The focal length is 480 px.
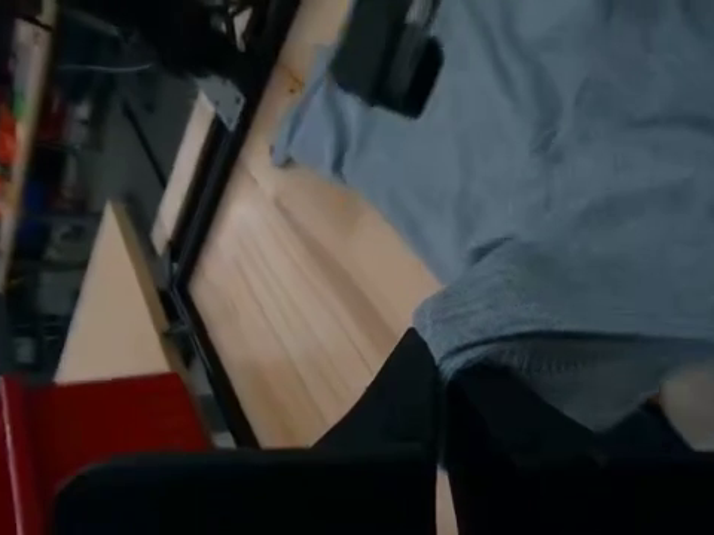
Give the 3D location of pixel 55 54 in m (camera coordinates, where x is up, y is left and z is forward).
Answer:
(0.958, 1.345, 2.283)

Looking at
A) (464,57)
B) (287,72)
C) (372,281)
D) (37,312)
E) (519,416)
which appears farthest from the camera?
(37,312)

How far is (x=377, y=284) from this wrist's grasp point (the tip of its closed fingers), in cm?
36.9

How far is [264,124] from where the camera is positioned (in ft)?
2.137

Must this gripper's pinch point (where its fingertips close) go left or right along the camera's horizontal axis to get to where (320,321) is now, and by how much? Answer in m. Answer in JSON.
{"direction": "left", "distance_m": 0.059}

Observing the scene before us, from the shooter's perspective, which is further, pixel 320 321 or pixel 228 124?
pixel 228 124

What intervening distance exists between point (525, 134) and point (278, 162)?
1.142ft

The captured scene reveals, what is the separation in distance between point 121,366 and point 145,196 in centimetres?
278.0

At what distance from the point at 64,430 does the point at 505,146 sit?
1.849ft

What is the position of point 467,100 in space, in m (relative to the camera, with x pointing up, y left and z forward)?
(0.137, -0.091, 0.387)

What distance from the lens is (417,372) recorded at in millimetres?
81

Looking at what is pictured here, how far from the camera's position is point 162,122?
10.535 feet

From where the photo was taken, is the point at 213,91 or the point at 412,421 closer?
the point at 412,421

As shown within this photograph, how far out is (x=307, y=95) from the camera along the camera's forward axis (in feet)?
1.825

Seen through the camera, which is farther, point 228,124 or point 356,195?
point 228,124

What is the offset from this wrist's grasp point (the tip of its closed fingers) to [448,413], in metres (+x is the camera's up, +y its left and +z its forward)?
(-0.008, 0.003, -0.019)

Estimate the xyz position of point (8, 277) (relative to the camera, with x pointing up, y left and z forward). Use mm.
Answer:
(-54, 1904, 2803)

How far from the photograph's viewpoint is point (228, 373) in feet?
2.272

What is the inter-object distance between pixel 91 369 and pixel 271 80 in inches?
29.15

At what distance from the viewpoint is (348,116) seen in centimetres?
50.4

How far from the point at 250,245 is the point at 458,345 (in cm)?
59.5

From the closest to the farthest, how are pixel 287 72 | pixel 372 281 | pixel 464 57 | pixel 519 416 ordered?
pixel 519 416
pixel 464 57
pixel 372 281
pixel 287 72

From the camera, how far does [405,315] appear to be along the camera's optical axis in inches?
17.59

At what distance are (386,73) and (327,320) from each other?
386 mm

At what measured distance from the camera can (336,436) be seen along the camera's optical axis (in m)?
0.062

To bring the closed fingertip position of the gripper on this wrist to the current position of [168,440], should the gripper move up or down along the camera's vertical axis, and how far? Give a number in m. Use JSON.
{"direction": "down", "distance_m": 0.197}

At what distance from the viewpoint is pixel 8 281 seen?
282.3 centimetres
